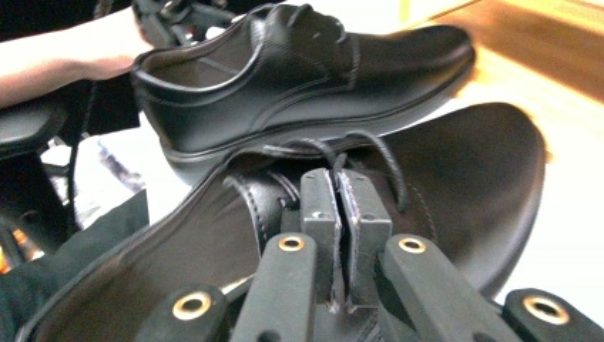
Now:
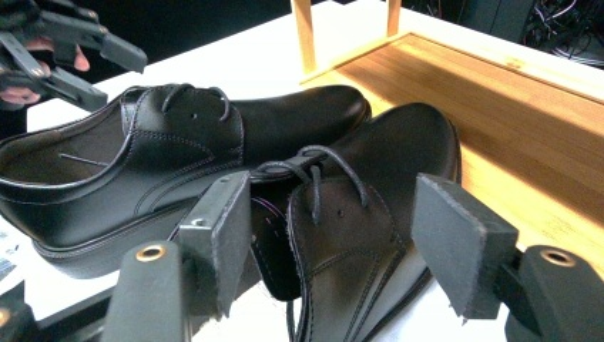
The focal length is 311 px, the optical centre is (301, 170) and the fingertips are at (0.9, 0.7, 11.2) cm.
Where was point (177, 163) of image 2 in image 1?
[296, 79]
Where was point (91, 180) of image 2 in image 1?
[222, 86]
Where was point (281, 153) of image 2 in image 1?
[388, 85]
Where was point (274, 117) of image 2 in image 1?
[384, 48]
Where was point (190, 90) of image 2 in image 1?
[311, 12]
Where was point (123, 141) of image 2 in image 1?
[252, 52]
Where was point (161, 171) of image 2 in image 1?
[281, 86]
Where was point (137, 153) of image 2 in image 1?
[264, 64]
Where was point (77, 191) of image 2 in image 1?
[208, 97]
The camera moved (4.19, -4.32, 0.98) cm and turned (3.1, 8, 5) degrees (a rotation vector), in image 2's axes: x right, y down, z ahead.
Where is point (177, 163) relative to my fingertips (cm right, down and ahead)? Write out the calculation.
Match in image 1: (296, 79)
Lens distortion: small
Without the rotation = (296, 79) rotated by (-3.1, -8, -5) degrees = (245, 99)
Disparity in x = 245 - 177 = 68 px
Pixels from centre = 245 - 301 = -56 px
Depth = (focal length × move right - pixels from centre × move ahead) / disparity = (311 × 4.19 - (-56) × 0.98) / 68 = (1303.09 - (-54.88)) / 68 = 1357.97 / 68 = 20.0 cm
Right of the camera = (x - centre x) × depth / focal length = (177 - 301) × 20.0 / 311 = -8.0 cm
Down from the camera = (y - centre y) × depth / focal length = (163 - 170) × 20.0 / 311 = -0.5 cm
From the fingertips = (right, down, depth) - fingertips = (-8.0, -0.5, 20.0) - (0.9, 0.7, 11.2) = (-8.9, -1.2, 8.8) cm
Between the fingers? no
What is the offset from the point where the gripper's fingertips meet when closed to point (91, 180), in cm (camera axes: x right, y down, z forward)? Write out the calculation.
Match in image 1: (222, 86)
Lens distortion: small
Without the rotation = (222, 86) rotated by (-3.1, -8, -5) degrees = (168, 110)
Disparity in x = 168 - 91 = 77 px
Pixels from centre = 168 - 301 = -133 px
Depth = (focal length × move right - pixels from centre × move ahead) / disparity = (311 × 4.19 - (-133) × 0.98) / 77 = (1303.09 - (-130.34)) / 77 = 1433.43 / 77 = 18.6 cm
Right of the camera = (x - centre x) × depth / focal length = (91 - 301) × 18.6 / 311 = -12.6 cm
Down from the camera = (y - centre y) × depth / focal length = (180 - 170) × 18.6 / 311 = 0.6 cm
From the fingertips = (right, down, depth) - fingertips = (-12.6, 0.6, 18.6) - (0.9, 0.7, 11.2) = (-13.5, -0.1, 7.4) cm
Between the fingers? no
